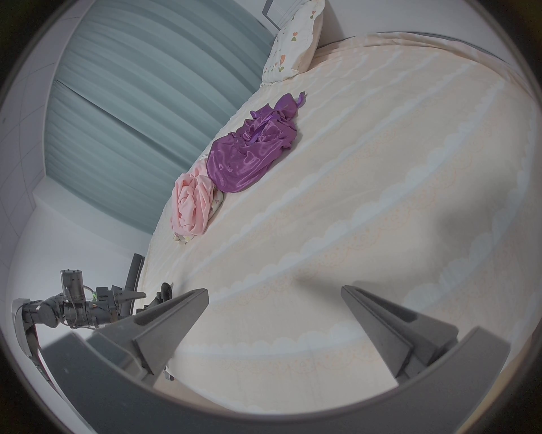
1. distance from camera to point column 277, row 177?
22.2 centimeters
2. How far is point column 183, row 245 beyond point column 299, row 230 as seen from the camera?
25.0 centimeters
3. I want the one farther from the camera, point column 335, row 321 or point column 356, row 121.
Point column 356, row 121
